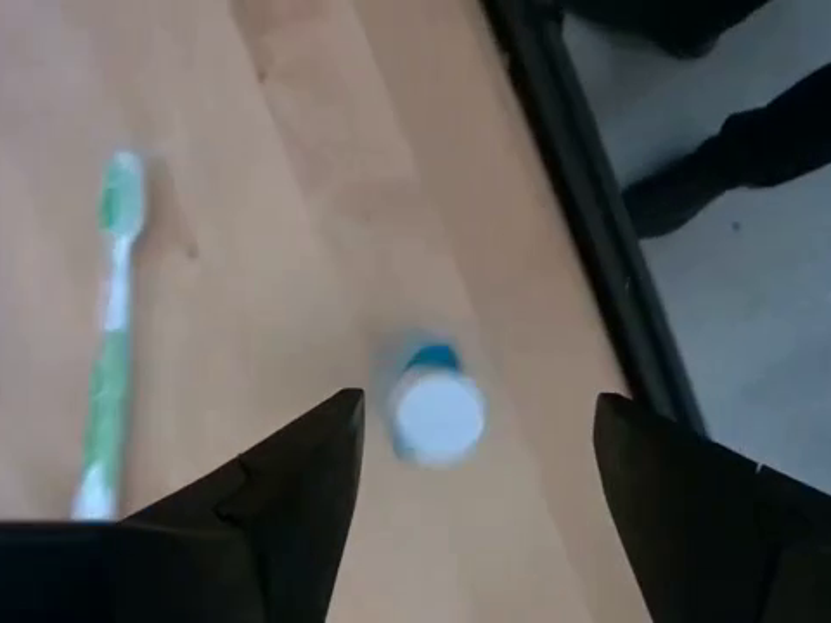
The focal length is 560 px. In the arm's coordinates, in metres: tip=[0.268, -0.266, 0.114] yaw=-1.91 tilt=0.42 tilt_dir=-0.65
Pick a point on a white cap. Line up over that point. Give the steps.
White cap: pixel (438, 404)
Where the gripper would land: (450, 399)
Error right in the picture ≈ -0.003 m
Error up in the picture ≈ -0.001 m
Picture right, in the arm's axes = (cos(yaw), sin(yaw)) = (cos(-1.91), sin(-1.91)) = (-0.333, -0.943)
Picture up, in the arm's axes = (-sin(yaw), cos(yaw)) = (0.943, -0.333)
Move = error right · picture right + error up · picture up = -0.003 · (-0.333, -0.943) + (-0.001) · (0.943, -0.333) = (0.000, 0.003) m
Target = tip + move = (0.268, -0.266) + (0.000, 0.003) = (0.268, -0.263) m
Distance to move = √(0.000² + 0.003²) = 0.003 m
Lined up before the move (within 0.02 m)? 0.003 < 0.02, so yes
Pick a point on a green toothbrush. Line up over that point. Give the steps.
Green toothbrush: pixel (122, 210)
Where the gripper would land: (450, 399)
Error right in the picture ≈ -0.108 m
Error up in the picture ≈ 0.064 m
Picture right, in the arm's axes = (cos(yaw), sin(yaw)) = (cos(-1.91), sin(-1.91)) = (-0.333, -0.943)
Picture up, in the arm's axes = (-sin(yaw), cos(yaw)) = (0.943, -0.333)
Move = error right · picture right + error up · picture up = -0.108 · (-0.333, -0.943) + 0.064 · (0.943, -0.333) = (0.096, 0.081) m
Target = tip + move = (0.268, -0.266) + (0.096, 0.081) = (0.364, -0.185) m
Distance to move = √(0.096² + 0.081²) = 0.126 m
Lined up before the move (within 0.02 m)? 0.126 ≥ 0.02, so no
